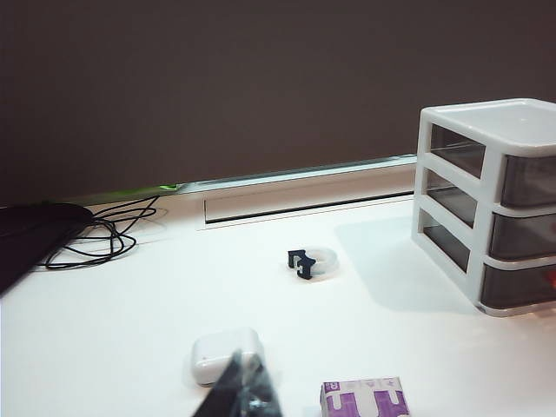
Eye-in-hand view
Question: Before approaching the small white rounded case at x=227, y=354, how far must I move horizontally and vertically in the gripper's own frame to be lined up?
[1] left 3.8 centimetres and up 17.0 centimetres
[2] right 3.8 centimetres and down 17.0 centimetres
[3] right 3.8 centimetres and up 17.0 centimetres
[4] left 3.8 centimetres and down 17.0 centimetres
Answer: [4] left 3.8 centimetres and down 17.0 centimetres

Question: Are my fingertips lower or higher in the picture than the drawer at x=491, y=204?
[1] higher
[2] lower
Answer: [2] lower

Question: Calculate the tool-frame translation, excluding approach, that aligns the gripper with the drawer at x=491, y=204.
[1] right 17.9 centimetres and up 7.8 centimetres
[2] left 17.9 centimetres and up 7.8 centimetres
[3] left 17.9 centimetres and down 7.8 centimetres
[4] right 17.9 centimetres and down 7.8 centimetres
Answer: [4] right 17.9 centimetres and down 7.8 centimetres

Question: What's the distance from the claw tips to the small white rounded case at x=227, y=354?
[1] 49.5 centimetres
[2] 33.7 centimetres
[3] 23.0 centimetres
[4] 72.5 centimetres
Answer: [3] 23.0 centimetres

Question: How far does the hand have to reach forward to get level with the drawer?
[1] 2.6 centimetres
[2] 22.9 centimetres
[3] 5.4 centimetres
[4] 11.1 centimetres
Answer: [2] 22.9 centimetres

